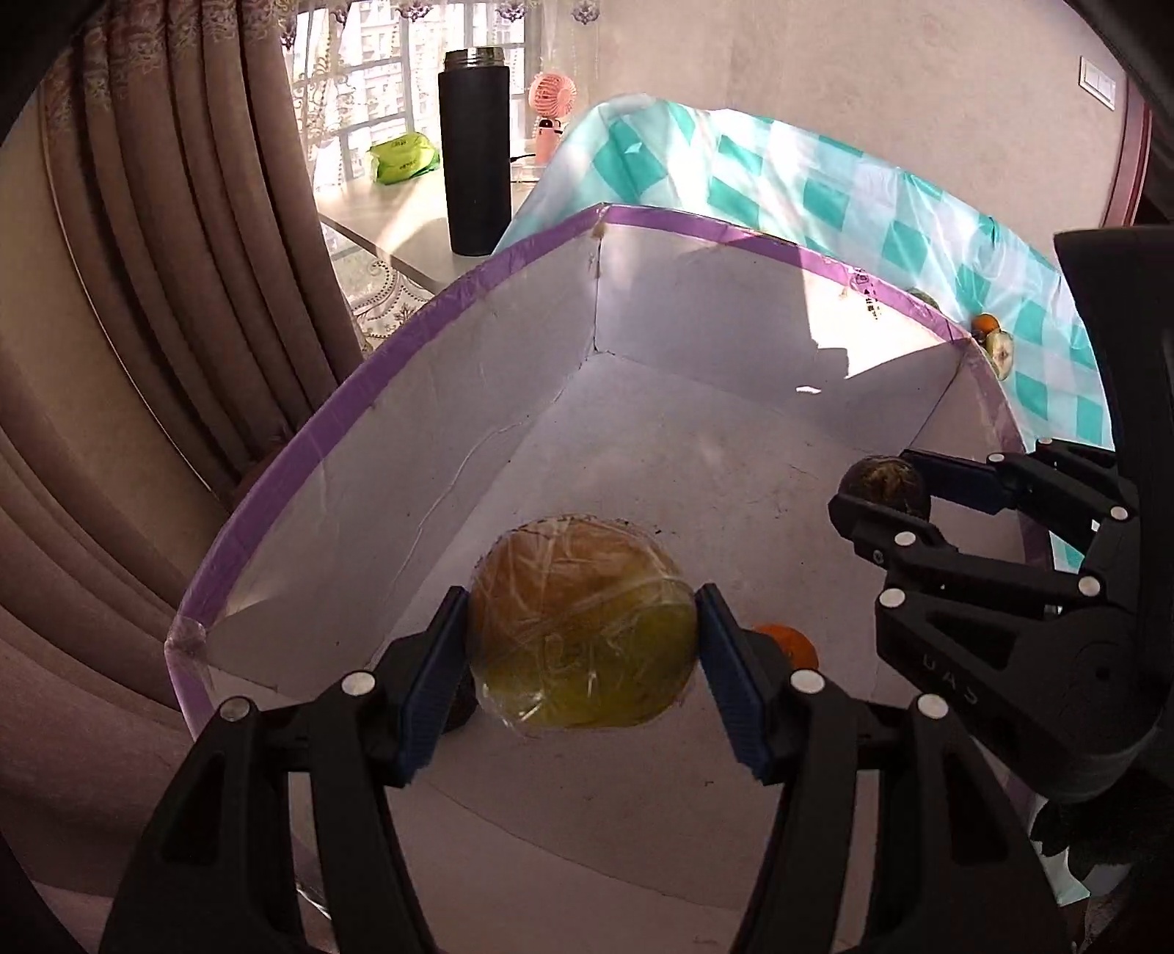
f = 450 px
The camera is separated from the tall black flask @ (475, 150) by 32.3 centimeters.
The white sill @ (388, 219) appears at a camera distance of 50.6 centimeters.
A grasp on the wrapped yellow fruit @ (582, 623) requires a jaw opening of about 5.3 centimeters.
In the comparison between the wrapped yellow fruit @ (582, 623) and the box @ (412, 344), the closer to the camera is the wrapped yellow fruit.
